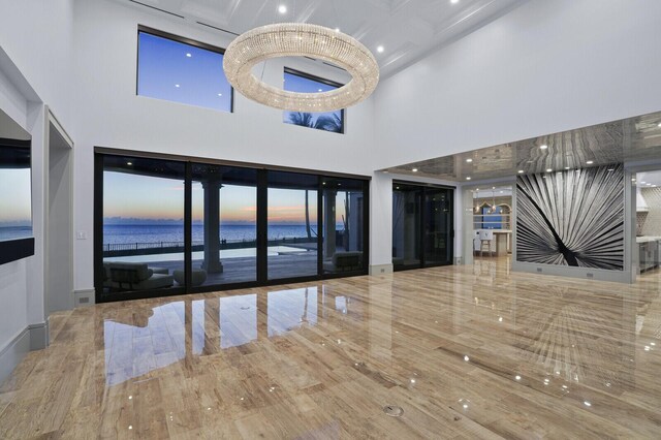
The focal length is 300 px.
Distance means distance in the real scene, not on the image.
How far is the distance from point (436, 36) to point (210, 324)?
22.4ft

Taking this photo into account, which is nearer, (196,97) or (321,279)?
(196,97)

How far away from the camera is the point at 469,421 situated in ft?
6.96

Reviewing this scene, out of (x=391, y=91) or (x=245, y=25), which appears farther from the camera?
(x=391, y=91)

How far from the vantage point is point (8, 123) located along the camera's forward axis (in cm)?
263

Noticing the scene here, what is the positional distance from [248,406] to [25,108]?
3.79 m

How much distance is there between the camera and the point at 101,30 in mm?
5285

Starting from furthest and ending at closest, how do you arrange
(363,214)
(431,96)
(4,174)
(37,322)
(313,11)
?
(363,214) → (431,96) → (313,11) → (37,322) → (4,174)

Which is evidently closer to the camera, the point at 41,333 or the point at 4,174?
the point at 4,174

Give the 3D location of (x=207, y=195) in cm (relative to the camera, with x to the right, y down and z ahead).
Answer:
(-257, -50, 630)

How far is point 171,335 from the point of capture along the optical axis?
377 cm

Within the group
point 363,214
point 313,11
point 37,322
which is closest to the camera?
point 37,322

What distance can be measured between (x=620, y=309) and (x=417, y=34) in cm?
618

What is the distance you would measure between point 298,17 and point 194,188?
391 centimetres

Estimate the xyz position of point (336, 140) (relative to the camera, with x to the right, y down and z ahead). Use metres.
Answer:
(0.15, -2.05, 7.86)

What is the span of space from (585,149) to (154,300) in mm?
8718

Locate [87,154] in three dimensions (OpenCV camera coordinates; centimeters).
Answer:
(-416, -112, 518)

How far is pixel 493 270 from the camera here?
9.44 m

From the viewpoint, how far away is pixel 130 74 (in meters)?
5.53

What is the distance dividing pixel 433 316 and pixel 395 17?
5476 millimetres

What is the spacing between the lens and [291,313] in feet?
15.5

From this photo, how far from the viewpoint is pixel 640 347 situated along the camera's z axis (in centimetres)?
341

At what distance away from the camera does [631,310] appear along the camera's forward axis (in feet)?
16.0
